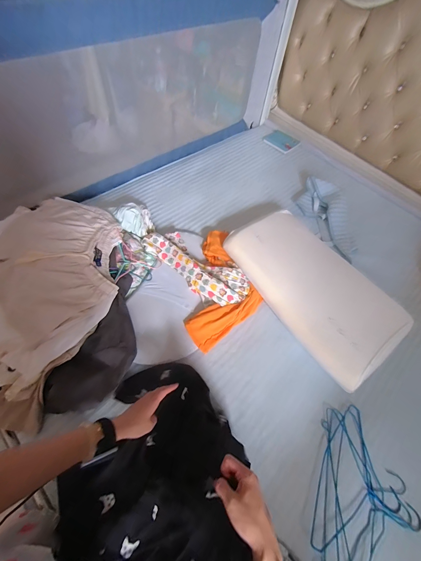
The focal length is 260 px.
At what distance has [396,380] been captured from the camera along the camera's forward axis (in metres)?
0.872

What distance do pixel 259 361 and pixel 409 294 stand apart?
0.704 m

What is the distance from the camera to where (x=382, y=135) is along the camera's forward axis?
1258mm

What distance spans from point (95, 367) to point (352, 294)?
0.872m

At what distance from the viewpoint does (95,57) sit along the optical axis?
154.1cm

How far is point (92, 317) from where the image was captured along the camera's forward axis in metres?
0.755

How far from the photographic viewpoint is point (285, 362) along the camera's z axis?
868mm

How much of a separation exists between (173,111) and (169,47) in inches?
12.24

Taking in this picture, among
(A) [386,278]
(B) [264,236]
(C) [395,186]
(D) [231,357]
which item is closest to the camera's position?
(D) [231,357]

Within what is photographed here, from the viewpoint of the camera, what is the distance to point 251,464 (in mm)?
712

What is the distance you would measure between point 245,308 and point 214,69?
143.6cm

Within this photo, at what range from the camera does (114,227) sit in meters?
0.911

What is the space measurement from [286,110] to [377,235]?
935 mm

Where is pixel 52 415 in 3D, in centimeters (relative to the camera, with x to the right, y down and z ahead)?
(-43.3, 36.9, 70.3)

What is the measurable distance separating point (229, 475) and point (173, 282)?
1.975 feet

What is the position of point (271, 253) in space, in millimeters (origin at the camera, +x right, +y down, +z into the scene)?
(226, -101, 951)

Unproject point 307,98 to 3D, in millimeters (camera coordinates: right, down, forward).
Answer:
(529, -997, 1404)

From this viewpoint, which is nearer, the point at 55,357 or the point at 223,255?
the point at 55,357

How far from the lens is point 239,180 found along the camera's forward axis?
1.318 metres

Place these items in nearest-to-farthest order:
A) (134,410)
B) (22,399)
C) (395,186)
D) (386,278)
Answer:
(134,410) → (22,399) → (386,278) → (395,186)

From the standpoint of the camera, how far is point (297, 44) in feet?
4.293

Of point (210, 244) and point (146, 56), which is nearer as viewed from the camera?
point (210, 244)

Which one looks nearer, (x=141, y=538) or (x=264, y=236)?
(x=141, y=538)
